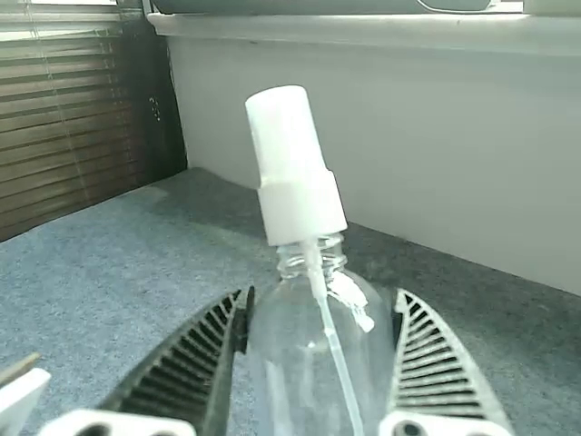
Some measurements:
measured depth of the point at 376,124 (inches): 19.9
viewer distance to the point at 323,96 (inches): 21.2
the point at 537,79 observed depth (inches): 15.0
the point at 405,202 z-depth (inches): 20.6
